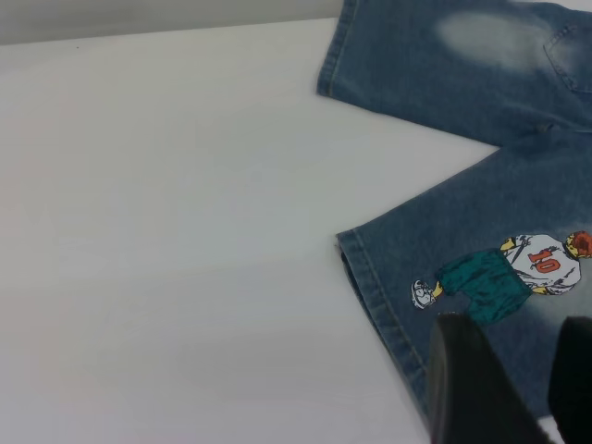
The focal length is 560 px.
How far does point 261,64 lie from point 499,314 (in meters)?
0.39

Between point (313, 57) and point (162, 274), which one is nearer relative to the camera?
point (162, 274)

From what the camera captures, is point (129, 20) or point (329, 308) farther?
point (129, 20)

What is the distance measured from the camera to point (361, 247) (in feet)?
1.70

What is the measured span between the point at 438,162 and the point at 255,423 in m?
0.31

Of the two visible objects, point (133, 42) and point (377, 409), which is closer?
point (377, 409)

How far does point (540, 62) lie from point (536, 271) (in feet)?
0.91

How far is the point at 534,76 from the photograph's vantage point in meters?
0.63

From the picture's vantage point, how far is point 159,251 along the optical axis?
0.52m

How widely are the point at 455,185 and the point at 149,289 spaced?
305mm

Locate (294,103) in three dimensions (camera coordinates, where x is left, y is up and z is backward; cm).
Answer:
(0.8, 14.0, -63.0)

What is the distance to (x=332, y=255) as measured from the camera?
514mm

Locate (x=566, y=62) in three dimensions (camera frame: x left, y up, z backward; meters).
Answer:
(-0.296, 0.187, -0.642)

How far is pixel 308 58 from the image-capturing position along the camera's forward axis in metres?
0.67

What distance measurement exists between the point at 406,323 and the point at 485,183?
0.17 meters

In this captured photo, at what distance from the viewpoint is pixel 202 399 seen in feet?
1.44

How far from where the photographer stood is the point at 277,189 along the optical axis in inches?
22.02

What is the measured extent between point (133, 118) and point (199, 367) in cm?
30.1

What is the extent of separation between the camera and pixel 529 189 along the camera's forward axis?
0.54 metres

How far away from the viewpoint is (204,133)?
60.6 cm

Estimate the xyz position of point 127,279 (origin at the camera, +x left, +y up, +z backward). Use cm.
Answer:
(15.4, -4.5, -50.2)
